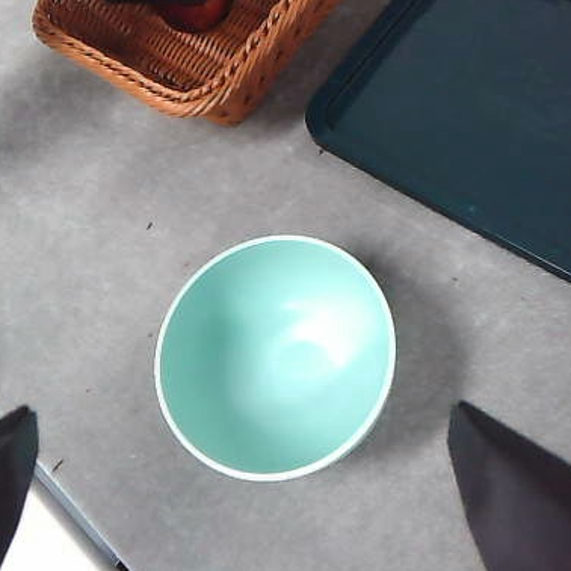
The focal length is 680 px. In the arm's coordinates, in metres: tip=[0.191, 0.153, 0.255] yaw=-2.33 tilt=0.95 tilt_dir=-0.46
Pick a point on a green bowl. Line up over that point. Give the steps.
Green bowl: at (277, 357)
Spot straight below the gripper: (434, 562)
Offset right in the picture ≈ -0.071 m
Offset up in the picture ≈ 0.105 m
Picture right, in the arm's axes = (cos(yaw), sin(yaw)) = (cos(-2.33), sin(-2.33)) = (-0.688, -0.725)
Picture up, in the arm's axes = (-sin(yaw), cos(yaw)) = (0.725, -0.688)
Move = offset right * picture right + offset up * picture up = -0.071 * (-0.688, -0.725) + 0.105 * (0.725, -0.688) = (0.125, -0.021) m
Goal = tip + move = (0.191, 0.153) + (0.125, -0.021) = (0.316, 0.132) m
Length of the move = sqrt(0.125^2 + (-0.021)^2) = 0.127 m
Lined up to begin with (within 0.02 m)? 0.127 >= 0.02, so no
